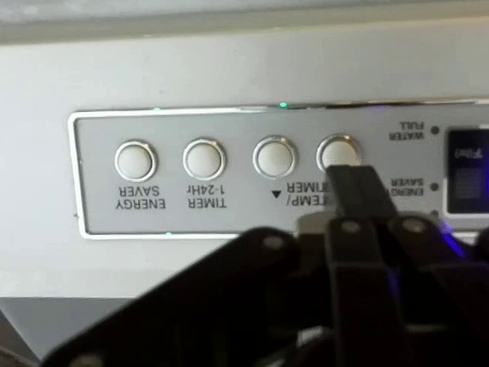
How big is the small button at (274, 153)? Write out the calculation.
Physical size ≈ 1.5 cm
Opposite edges: (274, 136), (274, 178)
Apparent size = 178 − 136 = 42 px
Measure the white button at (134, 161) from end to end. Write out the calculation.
Physical size ≈ 1.6 cm
Opposite edges: (114, 161), (156, 161)
Apparent size = 156 − 114 = 42 px
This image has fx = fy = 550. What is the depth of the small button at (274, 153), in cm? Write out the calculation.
Distance = focal length × physical size / apparent size = 550 × 1.5 / 42 = 19.6 cm
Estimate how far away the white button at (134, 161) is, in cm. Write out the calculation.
Distance = focal length × physical size / apparent size = 550 × 1.6 / 42 = 21.0 cm
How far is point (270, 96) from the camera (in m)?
0.195
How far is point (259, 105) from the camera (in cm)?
19.6
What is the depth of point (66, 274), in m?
0.217
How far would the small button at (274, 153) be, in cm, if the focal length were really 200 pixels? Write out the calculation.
Distance = focal length × physical size / apparent size = 200 × 1.5 / 42 = 7.1 cm
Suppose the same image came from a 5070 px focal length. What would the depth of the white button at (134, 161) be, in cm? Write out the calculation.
Distance = focal length × physical size / apparent size = 5070 × 1.6 / 42 = 193.1 cm
